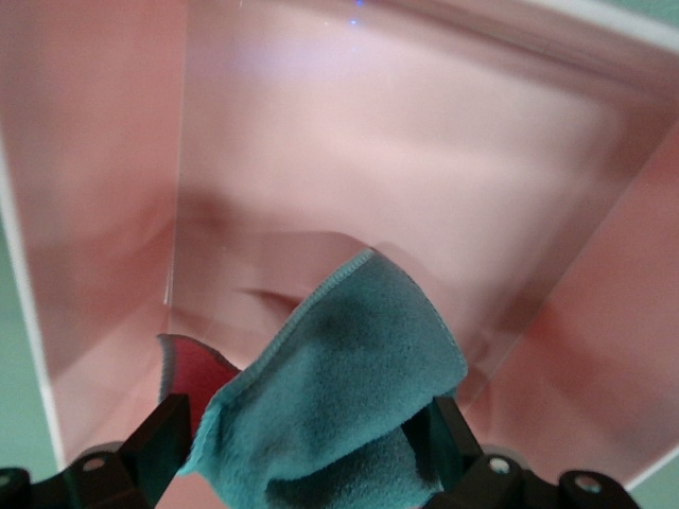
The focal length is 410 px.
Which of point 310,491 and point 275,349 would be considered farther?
point 275,349

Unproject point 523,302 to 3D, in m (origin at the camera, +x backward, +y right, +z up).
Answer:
(-0.242, 0.107, -0.028)

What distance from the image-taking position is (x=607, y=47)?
0.158 meters

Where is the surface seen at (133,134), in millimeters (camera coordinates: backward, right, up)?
(-160, -82, 48)

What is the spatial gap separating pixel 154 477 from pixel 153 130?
0.133 m

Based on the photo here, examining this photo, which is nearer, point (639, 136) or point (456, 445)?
point (456, 445)

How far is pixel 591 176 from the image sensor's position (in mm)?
199

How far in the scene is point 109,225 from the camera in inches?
6.43

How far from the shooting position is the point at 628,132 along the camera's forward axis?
18.6 cm

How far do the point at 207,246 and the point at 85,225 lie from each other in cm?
8.8

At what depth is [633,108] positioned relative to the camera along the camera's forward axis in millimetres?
180

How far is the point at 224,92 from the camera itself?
187 mm

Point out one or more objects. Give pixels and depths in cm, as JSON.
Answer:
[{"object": "cloth", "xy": [340, 392], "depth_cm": 15.5}]

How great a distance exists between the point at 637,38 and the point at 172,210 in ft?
0.704

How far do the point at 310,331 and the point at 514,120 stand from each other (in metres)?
0.132

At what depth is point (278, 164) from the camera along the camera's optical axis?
0.204 meters

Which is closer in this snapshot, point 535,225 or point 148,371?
point 535,225

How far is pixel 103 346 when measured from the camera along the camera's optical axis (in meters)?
0.188
